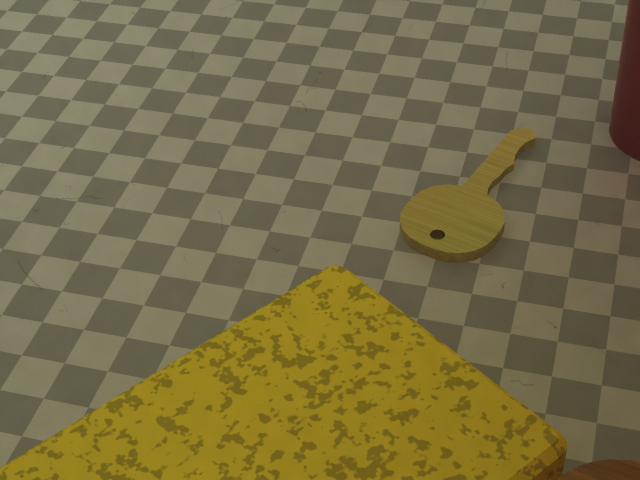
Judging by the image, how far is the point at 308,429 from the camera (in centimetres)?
22.2

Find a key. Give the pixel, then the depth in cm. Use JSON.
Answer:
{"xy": [463, 208], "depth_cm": 31.2}

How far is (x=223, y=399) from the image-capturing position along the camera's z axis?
0.228m

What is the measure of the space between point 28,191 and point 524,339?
0.149m

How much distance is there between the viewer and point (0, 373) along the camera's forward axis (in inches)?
10.99

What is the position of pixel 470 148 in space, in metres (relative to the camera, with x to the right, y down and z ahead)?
(0.044, -0.027, 0.337)

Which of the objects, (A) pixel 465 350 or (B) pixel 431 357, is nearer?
(B) pixel 431 357

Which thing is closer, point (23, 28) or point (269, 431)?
point (269, 431)

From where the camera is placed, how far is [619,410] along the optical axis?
0.861 feet

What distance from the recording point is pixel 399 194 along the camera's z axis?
12.71 inches

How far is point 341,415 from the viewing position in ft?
0.735

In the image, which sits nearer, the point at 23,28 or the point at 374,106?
the point at 374,106

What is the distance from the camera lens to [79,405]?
270 mm

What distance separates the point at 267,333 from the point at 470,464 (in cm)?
5.3

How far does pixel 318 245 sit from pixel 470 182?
1.87 inches

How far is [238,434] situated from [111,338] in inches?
2.96

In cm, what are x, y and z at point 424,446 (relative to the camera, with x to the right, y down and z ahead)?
(2.0, 3.9, 21.8)

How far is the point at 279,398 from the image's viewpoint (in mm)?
228
